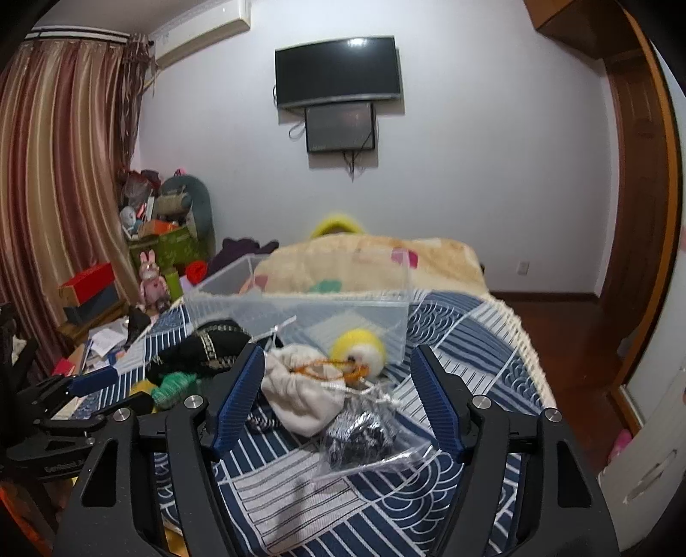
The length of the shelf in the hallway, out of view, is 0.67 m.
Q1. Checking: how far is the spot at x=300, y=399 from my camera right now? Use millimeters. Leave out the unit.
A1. 166

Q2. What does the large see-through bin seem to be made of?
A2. Clear plastic

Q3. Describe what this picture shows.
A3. Two dark gripper jaws with blue pads reach toward a clear bin and a small pile of mixed items on a blue and white patterned cloth, with a wall-mounted screen and striped curtains behind.

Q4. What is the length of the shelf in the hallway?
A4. The shelf in the hallway is 0.67 m long.

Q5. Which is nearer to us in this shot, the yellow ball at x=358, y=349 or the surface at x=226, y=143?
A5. yellow ball at x=358, y=349

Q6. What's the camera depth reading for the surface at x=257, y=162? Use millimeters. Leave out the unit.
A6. 1521

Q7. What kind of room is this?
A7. A bedroom or living space in a home

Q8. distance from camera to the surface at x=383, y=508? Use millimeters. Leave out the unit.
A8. 119

